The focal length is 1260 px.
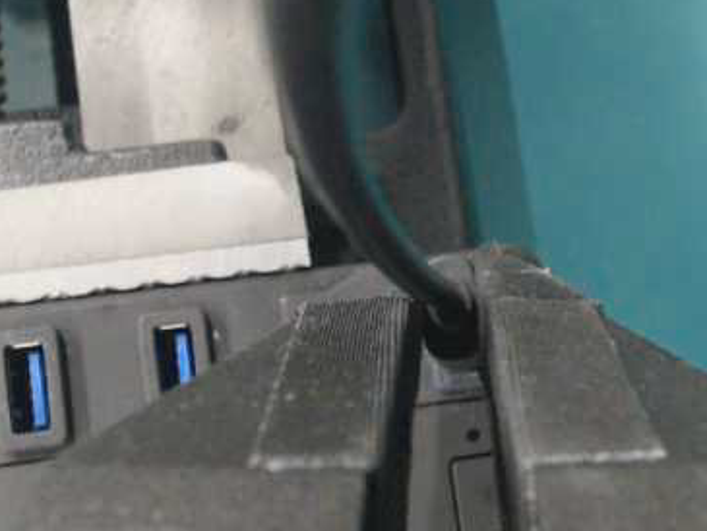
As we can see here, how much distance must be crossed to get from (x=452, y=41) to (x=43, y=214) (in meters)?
0.098

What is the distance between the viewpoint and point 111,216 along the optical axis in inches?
7.39

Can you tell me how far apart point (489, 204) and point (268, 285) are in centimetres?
7.2

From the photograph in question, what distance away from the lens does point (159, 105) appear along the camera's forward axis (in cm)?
21.8

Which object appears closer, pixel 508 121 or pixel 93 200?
pixel 93 200

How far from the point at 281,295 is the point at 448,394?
2.9 centimetres

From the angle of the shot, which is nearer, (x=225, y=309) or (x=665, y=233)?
(x=225, y=309)

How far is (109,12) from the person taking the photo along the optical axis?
220 mm

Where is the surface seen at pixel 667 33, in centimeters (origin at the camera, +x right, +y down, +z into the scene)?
(6.4, -4.7, 25.3)

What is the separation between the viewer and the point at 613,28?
9.96 inches

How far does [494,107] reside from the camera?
0.819 feet

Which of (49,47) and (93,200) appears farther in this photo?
(49,47)

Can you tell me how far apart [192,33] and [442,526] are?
0.095 meters

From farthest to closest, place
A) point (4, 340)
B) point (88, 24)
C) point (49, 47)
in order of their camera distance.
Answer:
point (49, 47), point (88, 24), point (4, 340)

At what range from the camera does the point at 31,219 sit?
0.187 meters

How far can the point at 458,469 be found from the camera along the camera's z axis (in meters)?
0.185

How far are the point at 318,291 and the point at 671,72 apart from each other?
0.104m

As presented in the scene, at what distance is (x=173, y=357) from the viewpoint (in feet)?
0.609

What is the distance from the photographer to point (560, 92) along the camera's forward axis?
25.0 cm

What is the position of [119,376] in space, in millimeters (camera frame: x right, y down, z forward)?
(-33, 16, 183)

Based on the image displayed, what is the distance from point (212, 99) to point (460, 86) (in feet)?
0.183

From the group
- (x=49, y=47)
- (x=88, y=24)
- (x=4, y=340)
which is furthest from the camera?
(x=49, y=47)

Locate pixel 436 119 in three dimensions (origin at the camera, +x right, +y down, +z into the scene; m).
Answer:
(0.016, -0.028, 0.238)
